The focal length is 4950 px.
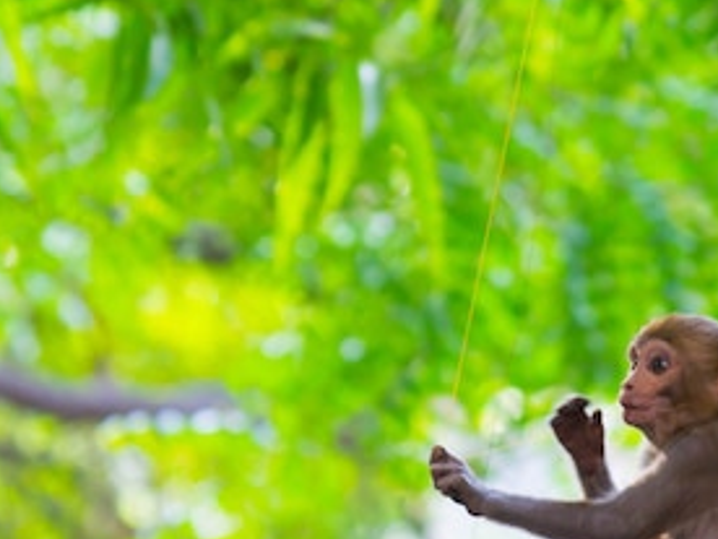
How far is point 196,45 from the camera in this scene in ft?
46.6

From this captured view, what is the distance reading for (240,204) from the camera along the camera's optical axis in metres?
22.2

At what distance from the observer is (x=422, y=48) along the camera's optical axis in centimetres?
1860

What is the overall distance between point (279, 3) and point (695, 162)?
427cm

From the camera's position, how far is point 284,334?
23103 mm

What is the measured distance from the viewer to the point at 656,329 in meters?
9.88

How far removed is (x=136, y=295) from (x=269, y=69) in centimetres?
1164

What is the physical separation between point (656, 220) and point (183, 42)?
5.87 meters

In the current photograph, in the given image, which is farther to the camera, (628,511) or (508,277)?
(508,277)

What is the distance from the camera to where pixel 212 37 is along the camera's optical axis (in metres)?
14.9

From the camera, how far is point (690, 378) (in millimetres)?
9863

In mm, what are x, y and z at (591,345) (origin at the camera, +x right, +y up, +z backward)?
(931, -301, -19774)

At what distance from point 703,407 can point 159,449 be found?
1704cm

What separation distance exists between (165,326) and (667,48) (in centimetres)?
1171

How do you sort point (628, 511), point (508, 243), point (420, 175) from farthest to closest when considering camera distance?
1. point (508, 243)
2. point (420, 175)
3. point (628, 511)

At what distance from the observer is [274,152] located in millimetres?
18785

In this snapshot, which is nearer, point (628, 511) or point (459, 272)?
point (628, 511)

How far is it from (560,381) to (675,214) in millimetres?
1188

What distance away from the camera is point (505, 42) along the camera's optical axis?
768 inches

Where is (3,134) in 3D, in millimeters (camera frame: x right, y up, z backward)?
(-873, 333, -12226)

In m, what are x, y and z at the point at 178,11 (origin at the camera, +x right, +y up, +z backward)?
(-0.52, 0.74, -14.31)

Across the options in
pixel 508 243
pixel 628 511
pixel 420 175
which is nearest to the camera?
pixel 628 511

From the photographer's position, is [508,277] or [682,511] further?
[508,277]
